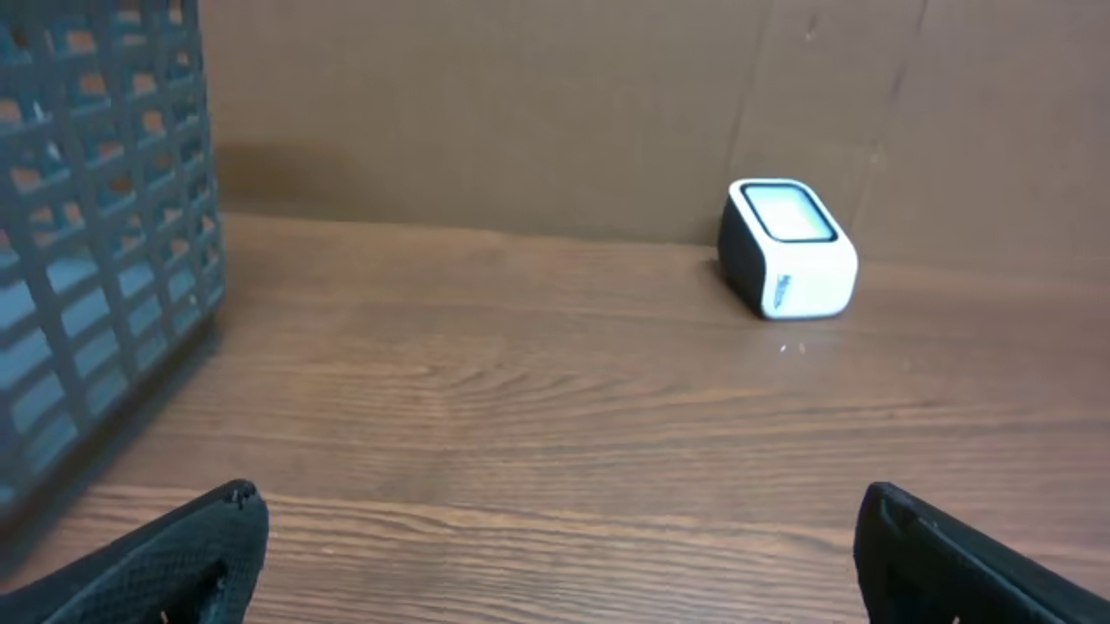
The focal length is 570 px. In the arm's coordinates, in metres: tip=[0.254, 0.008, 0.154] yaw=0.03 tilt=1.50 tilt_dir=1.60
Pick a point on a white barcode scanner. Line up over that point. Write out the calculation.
White barcode scanner: pixel (784, 245)
Going straight down, the gripper lands: below the picture
Offset right in the picture ≈ 0.199 m
Offset up in the picture ≈ 0.371 m
Picture right, in the arm's axes = (cos(yaw), sin(yaw)) = (cos(0.03), sin(0.03)) = (1.000, 0.030)
Picture up, in the arm's axes = (-sin(yaw), cos(yaw)) = (-0.030, 1.000)
Move = offset right × picture right + offset up × picture up = 0.199 × (1.000, 0.030) + 0.371 × (-0.030, 1.000) = (0.188, 0.377) m
Target = tip + move = (0.254, 0.008) + (0.188, 0.377) = (0.442, 0.385) m
Distance to move = √(0.188² + 0.377²) = 0.421 m
Lined up before moving (within 0.02 m)? 0.421 ≥ 0.02, so no
